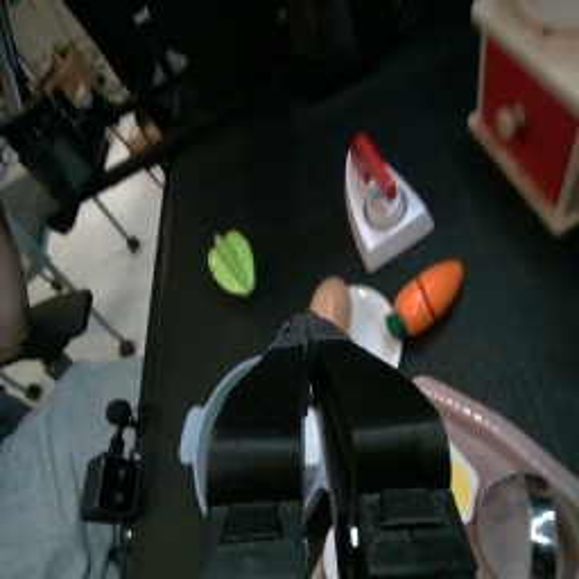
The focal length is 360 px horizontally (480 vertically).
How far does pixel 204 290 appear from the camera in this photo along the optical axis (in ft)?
1.536

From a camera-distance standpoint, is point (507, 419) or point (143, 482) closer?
point (507, 419)

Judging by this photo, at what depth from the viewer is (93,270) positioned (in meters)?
1.791

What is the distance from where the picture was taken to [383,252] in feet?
1.211

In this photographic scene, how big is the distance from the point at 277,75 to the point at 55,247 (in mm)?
1963

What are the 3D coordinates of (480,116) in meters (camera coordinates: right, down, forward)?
(0.213, -0.145, 0.390)

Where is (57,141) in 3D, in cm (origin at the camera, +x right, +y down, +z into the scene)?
(-39.9, -19.4, 60.8)

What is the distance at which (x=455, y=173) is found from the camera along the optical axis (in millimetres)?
398

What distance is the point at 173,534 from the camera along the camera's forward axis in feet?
1.126

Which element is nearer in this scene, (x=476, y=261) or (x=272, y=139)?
(x=476, y=261)

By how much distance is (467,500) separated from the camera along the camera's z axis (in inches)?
9.94

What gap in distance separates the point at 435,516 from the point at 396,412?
1.6 cm

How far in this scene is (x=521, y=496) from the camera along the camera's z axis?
219mm

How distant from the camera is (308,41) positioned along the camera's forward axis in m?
0.537

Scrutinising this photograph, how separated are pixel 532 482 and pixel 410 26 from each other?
0.518 m

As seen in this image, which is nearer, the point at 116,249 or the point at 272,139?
the point at 272,139

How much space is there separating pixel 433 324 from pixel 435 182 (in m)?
0.139

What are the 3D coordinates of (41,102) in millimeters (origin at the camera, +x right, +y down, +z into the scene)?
(-403, -231, 575)

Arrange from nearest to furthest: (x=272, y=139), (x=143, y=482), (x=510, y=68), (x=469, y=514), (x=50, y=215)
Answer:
1. (x=469, y=514)
2. (x=510, y=68)
3. (x=143, y=482)
4. (x=272, y=139)
5. (x=50, y=215)

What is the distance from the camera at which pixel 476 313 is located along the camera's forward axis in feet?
1.061

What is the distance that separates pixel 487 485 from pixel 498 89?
0.898 ft

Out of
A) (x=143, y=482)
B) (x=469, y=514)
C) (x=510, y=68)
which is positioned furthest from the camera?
(x=143, y=482)

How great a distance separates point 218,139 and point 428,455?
0.610m
